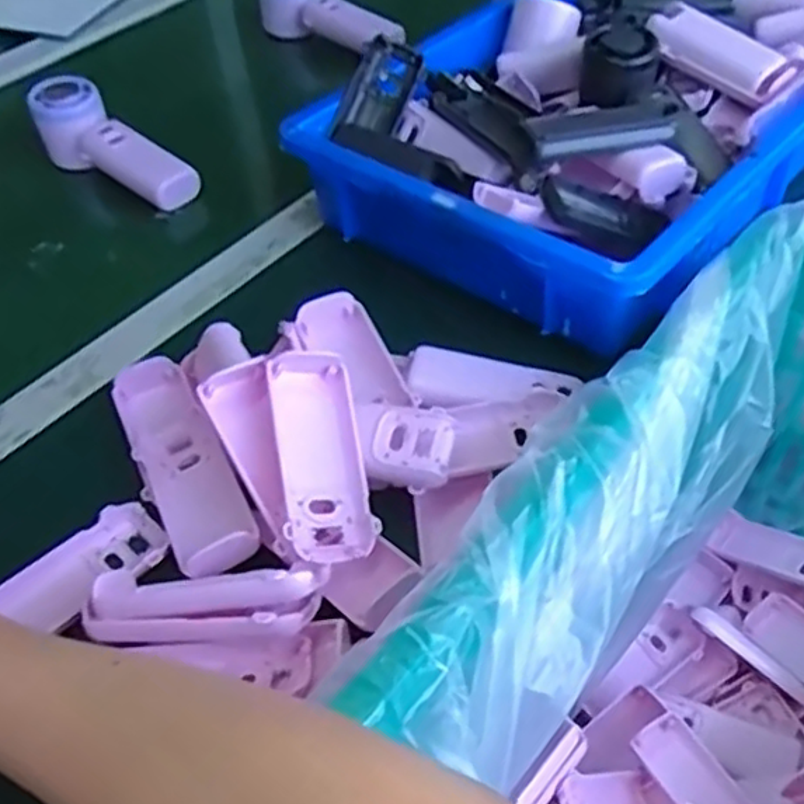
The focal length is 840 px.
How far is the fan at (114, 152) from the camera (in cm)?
68.3
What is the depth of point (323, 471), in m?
0.412
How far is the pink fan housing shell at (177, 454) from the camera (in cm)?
46.6
